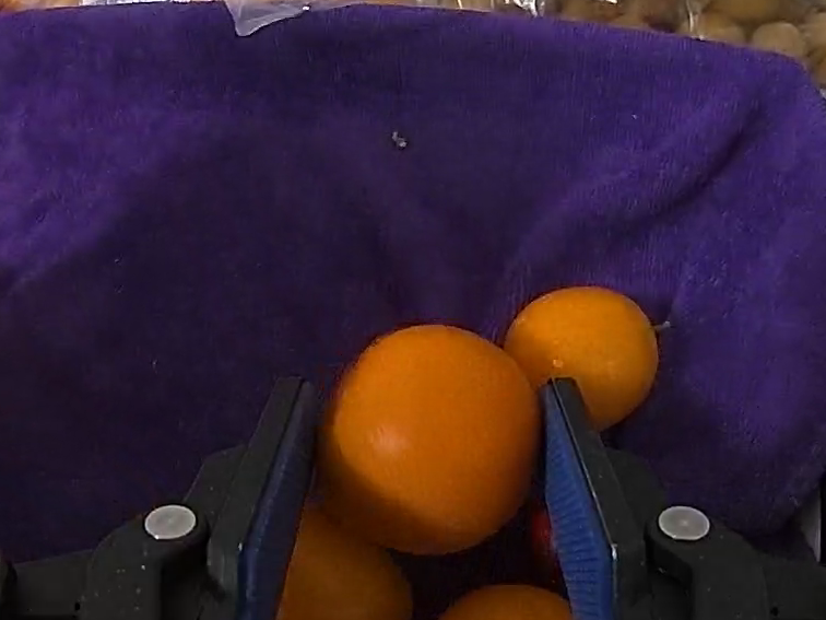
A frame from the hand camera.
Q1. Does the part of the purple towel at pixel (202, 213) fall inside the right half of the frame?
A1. no

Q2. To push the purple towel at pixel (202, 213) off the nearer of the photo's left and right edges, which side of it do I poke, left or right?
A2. right

